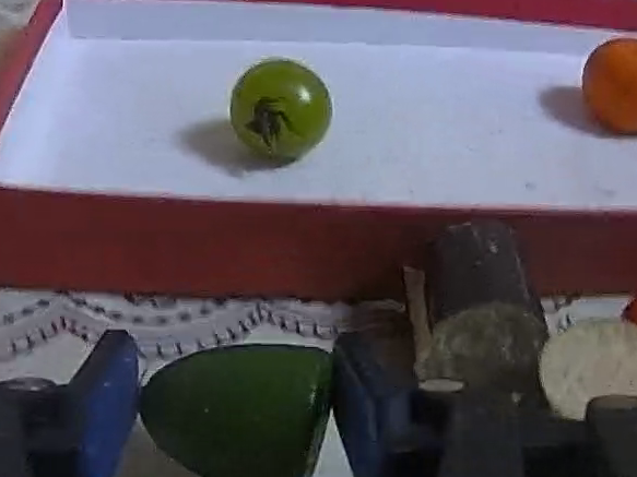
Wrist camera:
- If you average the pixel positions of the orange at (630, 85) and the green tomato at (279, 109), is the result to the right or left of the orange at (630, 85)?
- Left
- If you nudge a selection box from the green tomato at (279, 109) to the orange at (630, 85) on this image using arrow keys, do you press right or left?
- Right
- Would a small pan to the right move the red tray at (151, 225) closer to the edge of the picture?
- Yes
